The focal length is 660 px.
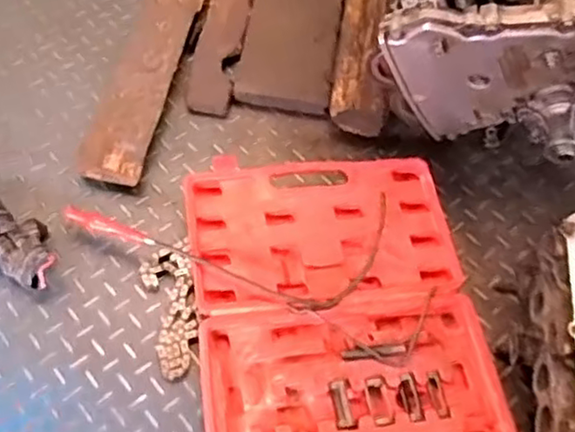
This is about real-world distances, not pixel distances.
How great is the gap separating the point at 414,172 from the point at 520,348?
0.260m

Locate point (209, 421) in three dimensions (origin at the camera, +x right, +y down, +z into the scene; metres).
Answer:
(-0.089, 0.228, 0.755)

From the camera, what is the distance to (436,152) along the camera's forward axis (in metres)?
1.021

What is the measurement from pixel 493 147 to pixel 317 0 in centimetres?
36.7

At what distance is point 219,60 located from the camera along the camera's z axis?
1.020m

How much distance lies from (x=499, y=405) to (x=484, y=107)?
1.217 ft

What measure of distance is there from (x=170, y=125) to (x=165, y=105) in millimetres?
35

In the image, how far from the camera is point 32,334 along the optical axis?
2.696 ft

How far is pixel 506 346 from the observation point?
851 millimetres

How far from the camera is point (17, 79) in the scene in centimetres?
99.3

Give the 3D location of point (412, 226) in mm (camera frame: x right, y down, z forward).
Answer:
(166, 12, 914)

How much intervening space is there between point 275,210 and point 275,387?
229mm

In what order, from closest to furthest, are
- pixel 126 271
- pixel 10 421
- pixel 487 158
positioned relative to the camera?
pixel 10 421, pixel 126 271, pixel 487 158

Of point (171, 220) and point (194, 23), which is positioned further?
point (194, 23)

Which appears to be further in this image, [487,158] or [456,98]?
[487,158]

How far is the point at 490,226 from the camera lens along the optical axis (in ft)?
3.122

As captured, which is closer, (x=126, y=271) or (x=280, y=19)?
(x=126, y=271)

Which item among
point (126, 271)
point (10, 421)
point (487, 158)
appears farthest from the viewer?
point (487, 158)

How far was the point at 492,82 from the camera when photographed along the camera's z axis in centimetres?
84.7

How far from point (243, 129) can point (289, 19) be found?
20.9 centimetres

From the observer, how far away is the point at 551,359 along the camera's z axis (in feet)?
2.509

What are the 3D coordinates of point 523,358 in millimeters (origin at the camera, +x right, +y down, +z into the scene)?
(276, 166, 832)

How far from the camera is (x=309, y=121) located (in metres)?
1.005
